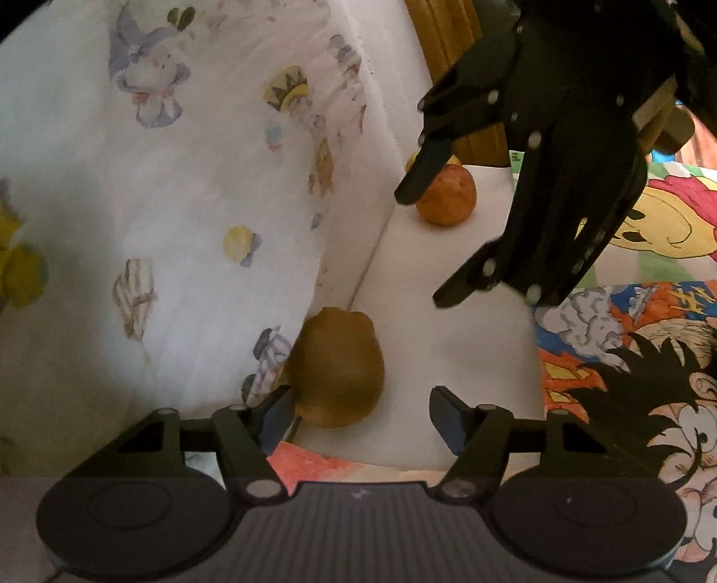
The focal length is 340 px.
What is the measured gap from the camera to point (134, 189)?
0.08 metres

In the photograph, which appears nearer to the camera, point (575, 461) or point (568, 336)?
point (575, 461)

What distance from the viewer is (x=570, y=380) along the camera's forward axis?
153 mm

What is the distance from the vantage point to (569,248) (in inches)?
4.23

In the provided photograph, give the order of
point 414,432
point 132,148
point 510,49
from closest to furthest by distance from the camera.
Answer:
point 132,148
point 510,49
point 414,432

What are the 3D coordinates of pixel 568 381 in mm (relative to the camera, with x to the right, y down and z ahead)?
(113, 38, 153)

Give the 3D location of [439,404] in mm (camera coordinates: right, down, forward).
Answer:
(31, 36, 126)

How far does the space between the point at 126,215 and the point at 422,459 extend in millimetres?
164

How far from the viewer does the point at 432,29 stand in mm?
263

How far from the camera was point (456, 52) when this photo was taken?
277 millimetres

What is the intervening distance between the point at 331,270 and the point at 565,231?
16.0 cm

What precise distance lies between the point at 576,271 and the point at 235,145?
14.7 centimetres

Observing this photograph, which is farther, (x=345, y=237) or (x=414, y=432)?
(x=345, y=237)

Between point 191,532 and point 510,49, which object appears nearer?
point 191,532

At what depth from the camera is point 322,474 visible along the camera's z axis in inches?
6.27

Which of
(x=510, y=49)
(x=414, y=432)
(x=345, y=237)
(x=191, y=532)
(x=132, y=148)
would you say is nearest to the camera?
(x=191, y=532)

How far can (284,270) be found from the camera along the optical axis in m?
0.15

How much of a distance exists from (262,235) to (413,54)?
0.32 m

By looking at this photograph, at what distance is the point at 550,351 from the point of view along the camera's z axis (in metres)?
0.17

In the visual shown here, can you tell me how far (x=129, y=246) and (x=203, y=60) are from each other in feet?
0.29

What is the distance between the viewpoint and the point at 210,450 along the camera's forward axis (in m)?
0.09

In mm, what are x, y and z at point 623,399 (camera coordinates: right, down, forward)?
(140, 47, 133)

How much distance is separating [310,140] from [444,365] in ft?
0.48
